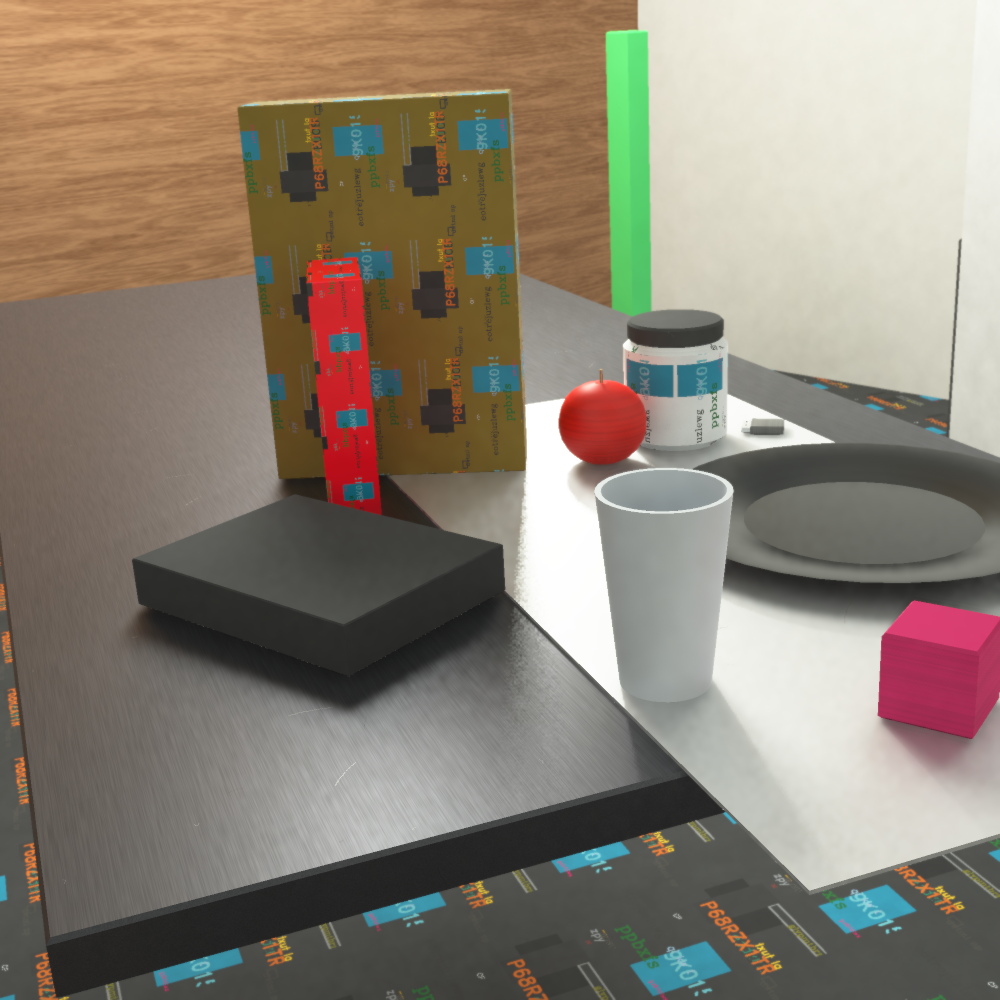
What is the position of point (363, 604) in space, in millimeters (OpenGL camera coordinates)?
(-73, -56, -720)

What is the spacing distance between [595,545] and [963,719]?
30.1 centimetres

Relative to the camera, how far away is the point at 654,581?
636 mm

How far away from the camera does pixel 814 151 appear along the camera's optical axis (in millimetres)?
4263

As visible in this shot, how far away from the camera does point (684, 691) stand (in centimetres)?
66.2

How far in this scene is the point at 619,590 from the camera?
0.65 m

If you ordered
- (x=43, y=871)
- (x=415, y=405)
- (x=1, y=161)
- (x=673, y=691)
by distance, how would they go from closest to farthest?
(x=43, y=871) → (x=673, y=691) → (x=415, y=405) → (x=1, y=161)

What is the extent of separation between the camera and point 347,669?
70.5 centimetres

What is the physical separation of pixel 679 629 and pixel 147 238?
3.13m

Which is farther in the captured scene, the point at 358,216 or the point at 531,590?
the point at 358,216

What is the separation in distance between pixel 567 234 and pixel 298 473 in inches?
145.91

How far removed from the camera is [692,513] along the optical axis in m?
0.62

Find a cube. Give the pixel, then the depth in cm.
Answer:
[940,668], 61.2 cm

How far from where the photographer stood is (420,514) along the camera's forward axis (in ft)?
3.09

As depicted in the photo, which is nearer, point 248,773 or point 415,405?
point 248,773

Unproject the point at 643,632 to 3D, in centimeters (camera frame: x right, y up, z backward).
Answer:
(6.9, -6.4, -65.1)

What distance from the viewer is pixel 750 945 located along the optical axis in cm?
178.4

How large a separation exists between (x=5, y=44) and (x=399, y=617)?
2899mm
